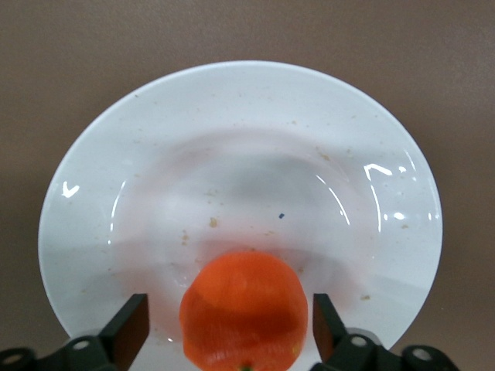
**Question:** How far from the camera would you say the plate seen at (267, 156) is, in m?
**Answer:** Approx. 0.177 m

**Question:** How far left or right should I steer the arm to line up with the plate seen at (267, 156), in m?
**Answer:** Right 0.020 m

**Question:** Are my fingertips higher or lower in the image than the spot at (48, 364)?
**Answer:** Higher

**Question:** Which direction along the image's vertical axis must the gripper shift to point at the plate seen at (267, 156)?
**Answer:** Up

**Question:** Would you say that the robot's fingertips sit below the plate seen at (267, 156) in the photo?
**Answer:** Yes

